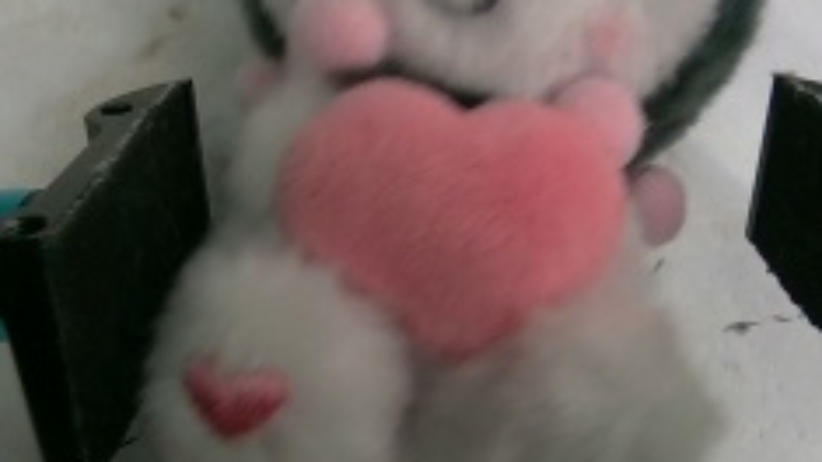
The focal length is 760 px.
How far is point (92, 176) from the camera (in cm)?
7.4
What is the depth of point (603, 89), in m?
0.074
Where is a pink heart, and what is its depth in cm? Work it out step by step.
Pixel: (459, 208)
Edges: (338, 98), (572, 292)
Apparent span = √((572 - 338)² + (292 - 98)²) = 304 px
Actual span ≈ 2.5 cm
Depth = focal length × actual span / apparent span = 760 × 2.5 / 304 = 6.2 cm
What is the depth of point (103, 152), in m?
0.077
